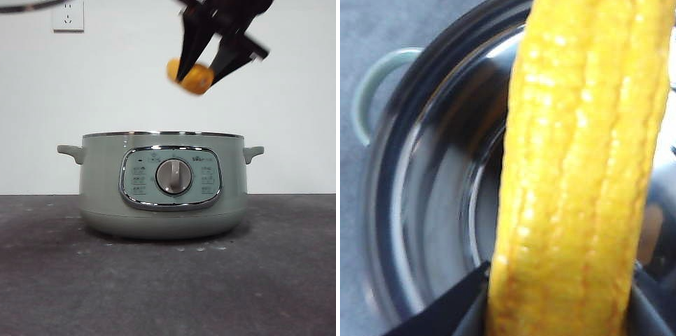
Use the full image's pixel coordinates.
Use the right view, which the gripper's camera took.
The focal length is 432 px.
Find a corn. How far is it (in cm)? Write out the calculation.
Position in the image: (584, 180)
Endpoints: (501, 179), (645, 194)
Size in the image = sqrt((645 - 501)**2 + (194 - 179)**2) = 145 px
Physical size ~ 3.4 cm
Depth = focal length * physical size / size in the image = 432 * 3.4 / 145 = 10.1 cm
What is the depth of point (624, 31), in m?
0.098
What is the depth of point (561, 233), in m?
0.098
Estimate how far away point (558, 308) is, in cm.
10.0
